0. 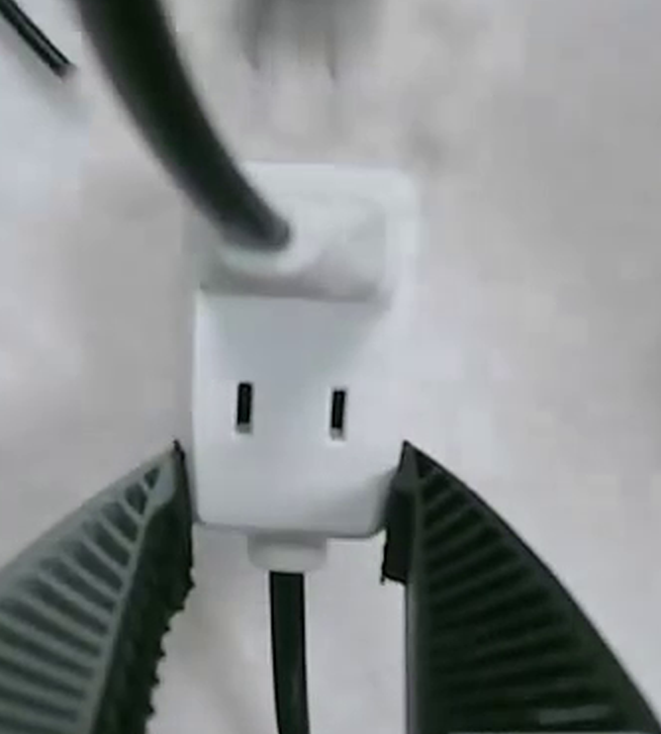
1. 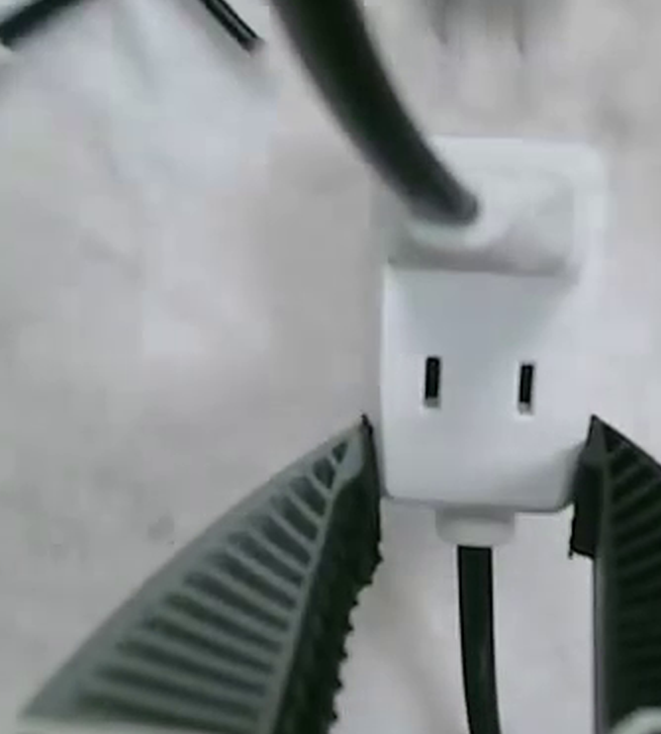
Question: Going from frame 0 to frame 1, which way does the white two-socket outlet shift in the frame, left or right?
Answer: Right.

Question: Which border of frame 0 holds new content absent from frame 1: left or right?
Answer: Right.

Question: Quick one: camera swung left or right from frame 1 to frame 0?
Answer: Right.

